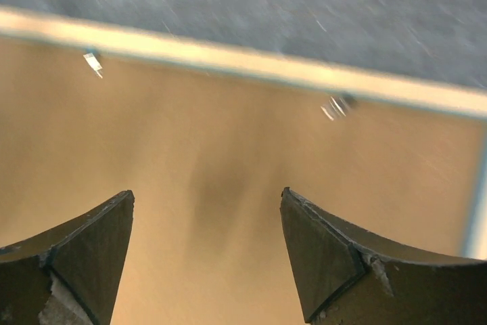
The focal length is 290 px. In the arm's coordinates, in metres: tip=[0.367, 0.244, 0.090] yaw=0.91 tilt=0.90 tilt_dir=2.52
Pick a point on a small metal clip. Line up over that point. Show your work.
Small metal clip: pixel (90, 57)
Going straight down, the gripper lands at: (212, 186)
Error right in the picture: about -0.095 m
Error up in the picture: about 0.101 m
Picture right, in the arm's axes = (cos(yaw), sin(yaw)) = (cos(0.91), sin(0.91)) = (0.614, 0.790)
Picture up, in the arm's axes = (-sin(yaw), cos(yaw)) = (-0.790, 0.614)
Move = error right * picture right + error up * picture up = -0.095 * (0.614, 0.790) + 0.101 * (-0.790, 0.614) = (-0.138, -0.013) m
Target = tip + move = (0.367, 0.244) + (-0.138, -0.013) = (0.229, 0.231) m
Length of the move = sqrt((-0.138)^2 + (-0.013)^2) = 0.139 m
Already lined up (within 0.02 m)? 0.139 >= 0.02, so no
